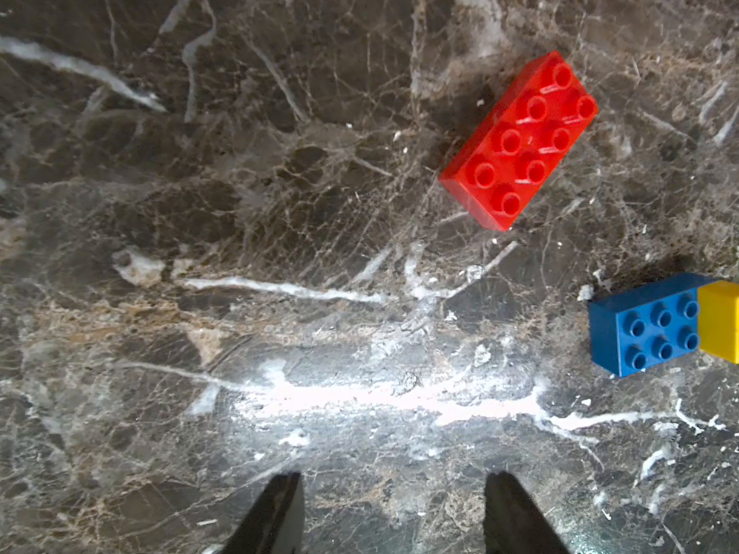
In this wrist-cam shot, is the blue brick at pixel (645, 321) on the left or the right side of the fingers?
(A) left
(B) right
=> (B)
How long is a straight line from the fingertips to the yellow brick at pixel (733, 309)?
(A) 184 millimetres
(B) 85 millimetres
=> (A)
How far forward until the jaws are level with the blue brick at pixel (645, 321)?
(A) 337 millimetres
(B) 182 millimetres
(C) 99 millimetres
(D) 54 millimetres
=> (C)
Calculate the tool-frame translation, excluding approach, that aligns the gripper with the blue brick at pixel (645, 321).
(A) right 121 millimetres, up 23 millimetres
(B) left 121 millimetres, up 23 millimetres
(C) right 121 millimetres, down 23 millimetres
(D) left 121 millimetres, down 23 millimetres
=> (C)
